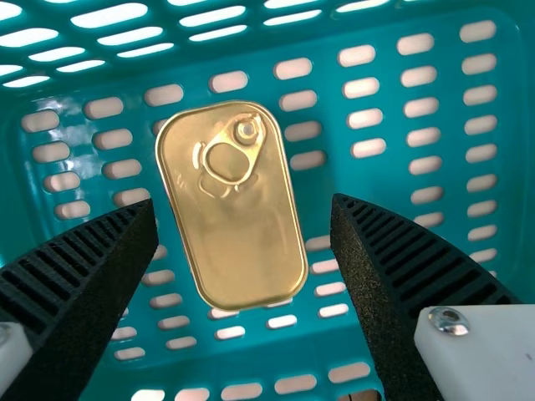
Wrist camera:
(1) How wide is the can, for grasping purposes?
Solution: 2.2 inches.
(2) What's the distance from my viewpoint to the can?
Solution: 6.3 inches.
